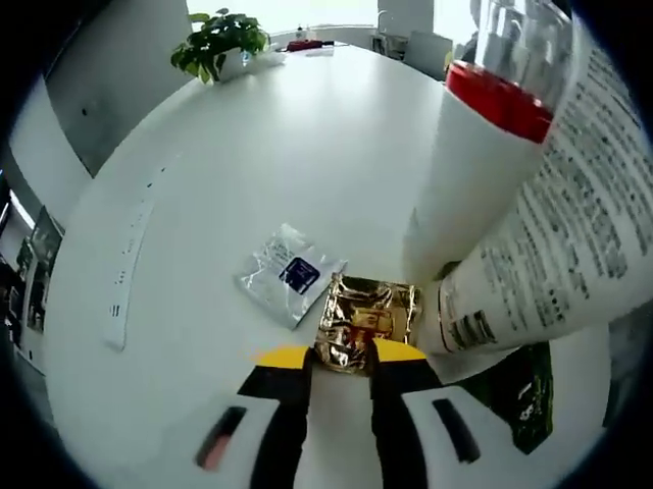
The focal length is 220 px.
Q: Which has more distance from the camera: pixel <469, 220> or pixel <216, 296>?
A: Pixel <216, 296>.
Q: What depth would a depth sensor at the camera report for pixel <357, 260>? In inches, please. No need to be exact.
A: 6 in.
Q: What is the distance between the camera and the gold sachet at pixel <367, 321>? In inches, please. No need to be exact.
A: 5 in.
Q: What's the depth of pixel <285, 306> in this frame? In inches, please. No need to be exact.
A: 5 in.
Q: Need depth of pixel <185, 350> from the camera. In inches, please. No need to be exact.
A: 5 in.
